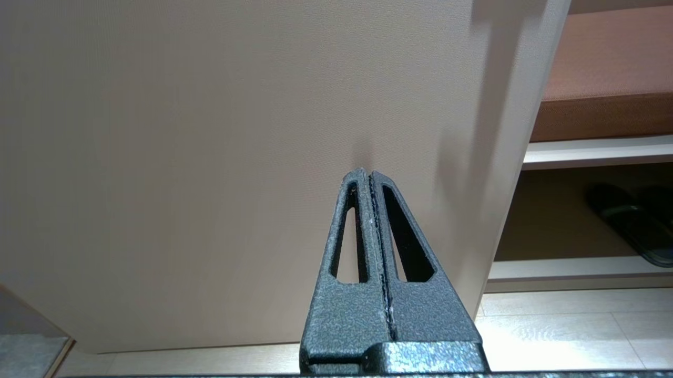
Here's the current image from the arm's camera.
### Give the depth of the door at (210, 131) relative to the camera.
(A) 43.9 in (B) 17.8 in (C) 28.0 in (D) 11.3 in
B

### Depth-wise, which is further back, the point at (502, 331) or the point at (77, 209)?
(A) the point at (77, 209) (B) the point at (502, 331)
B

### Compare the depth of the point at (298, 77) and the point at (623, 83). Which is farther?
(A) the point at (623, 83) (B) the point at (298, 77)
A

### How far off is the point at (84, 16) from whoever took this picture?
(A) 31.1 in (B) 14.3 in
B

